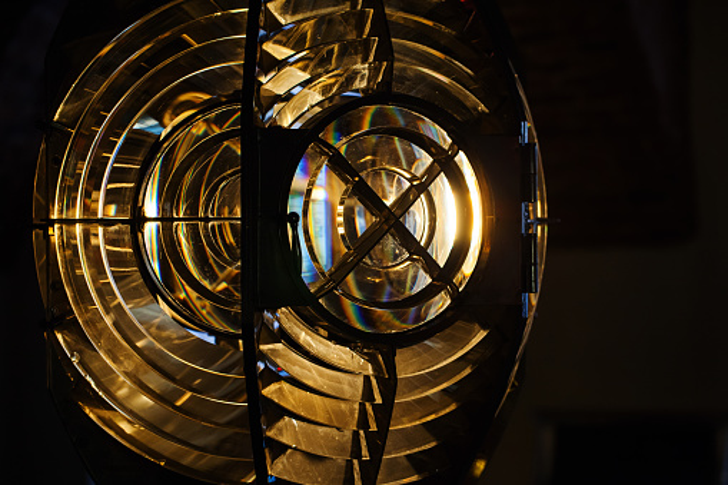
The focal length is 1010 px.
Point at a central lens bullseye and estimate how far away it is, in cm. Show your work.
Pixel: (365, 218)
Edge pixels: (362, 263), (415, 175)
Size in the image = √((415 - 362)² + (263 - 175)²) = 103 px
Actual size ≈ 17.2 cm
Distance = focal length · actual size / size in the image = 1010 · 17.2 / 103 = 168.7 cm
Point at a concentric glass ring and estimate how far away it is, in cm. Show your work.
Pixel: (386, 219)
Edge pixels: (381, 105), (395, 331)
Size in the image = √((395 - 381)² + (331 - 105)²) = 226 px
Actual size ≈ 37.6 cm
Distance = focal length · actual size / size in the image = 1010 · 37.6 / 226 = 168.0 cm
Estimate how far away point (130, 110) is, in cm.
182.3
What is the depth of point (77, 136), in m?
1.844
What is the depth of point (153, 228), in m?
1.805
